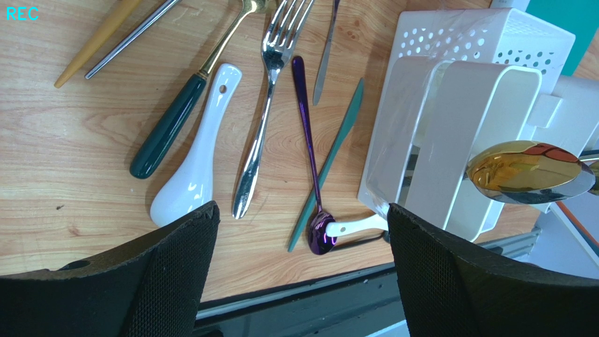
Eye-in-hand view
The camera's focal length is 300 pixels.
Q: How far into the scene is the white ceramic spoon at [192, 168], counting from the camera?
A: approximately 22.5 centimetres
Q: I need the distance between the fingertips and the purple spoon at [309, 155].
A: approximately 14.6 centimetres
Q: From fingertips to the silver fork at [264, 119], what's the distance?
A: approximately 12.4 centimetres
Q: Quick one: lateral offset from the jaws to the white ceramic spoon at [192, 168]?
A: left 8.2 centimetres
